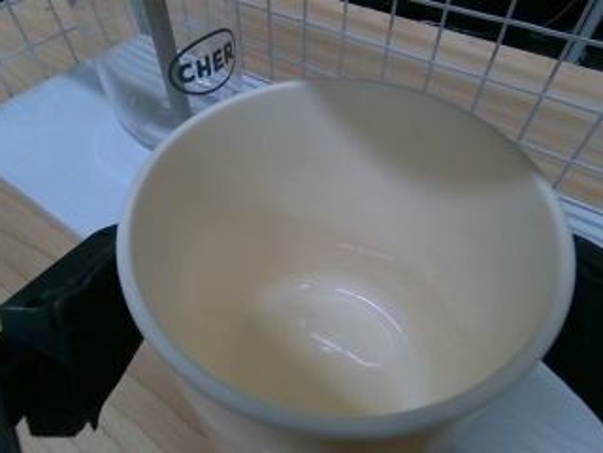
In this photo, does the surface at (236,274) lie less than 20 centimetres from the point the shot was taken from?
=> Yes
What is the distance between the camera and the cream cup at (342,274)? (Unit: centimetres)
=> 14.7 centimetres
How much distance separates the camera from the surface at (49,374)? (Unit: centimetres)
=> 6.3 centimetres
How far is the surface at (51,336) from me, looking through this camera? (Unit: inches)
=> 2.4 inches
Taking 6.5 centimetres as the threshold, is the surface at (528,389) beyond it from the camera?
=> Yes
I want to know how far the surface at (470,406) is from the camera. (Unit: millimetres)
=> 54 millimetres
